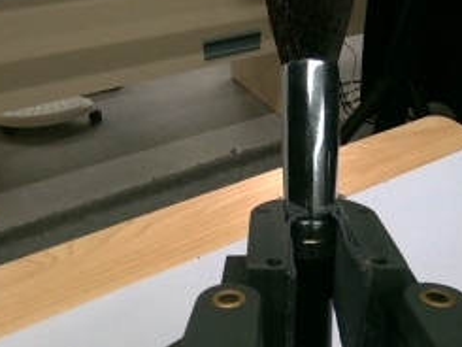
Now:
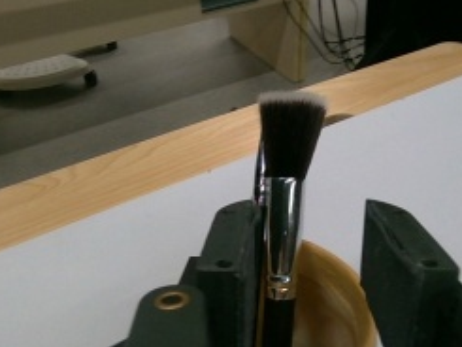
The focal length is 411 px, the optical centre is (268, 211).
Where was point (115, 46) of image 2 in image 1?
[121, 88]
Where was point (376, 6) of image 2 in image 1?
[372, 57]
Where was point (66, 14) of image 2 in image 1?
[75, 61]
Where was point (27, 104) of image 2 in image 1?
[32, 141]
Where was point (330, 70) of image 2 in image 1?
hidden
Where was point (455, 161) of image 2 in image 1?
[433, 251]
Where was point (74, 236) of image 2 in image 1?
[68, 324]
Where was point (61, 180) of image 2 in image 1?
[59, 257]
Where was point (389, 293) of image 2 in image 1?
on the gripper
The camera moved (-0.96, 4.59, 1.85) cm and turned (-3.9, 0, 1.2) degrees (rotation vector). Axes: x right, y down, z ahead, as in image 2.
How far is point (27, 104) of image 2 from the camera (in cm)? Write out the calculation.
In image 1: (32, 141)
Lens distortion: small
With the camera's turn undone = (32, 141) rotated by (3.9, 0, -1.2) degrees = (27, 117)
Shift in y = 117 - 104 = 13 px
Pixels from centre = 117 - 211 = -94 px
Depth = (focal length * move down - pixels from centre * move ahead) / shift = (411 * 4.59 - (-94) * 1.85) / 13 = (1886.49 - (-173.9)) / 13 = 2060.39 / 13 = 158.5 cm
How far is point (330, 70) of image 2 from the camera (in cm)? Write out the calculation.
In image 1: hidden, so can't triangulate
Depth ≈ 172.8 cm
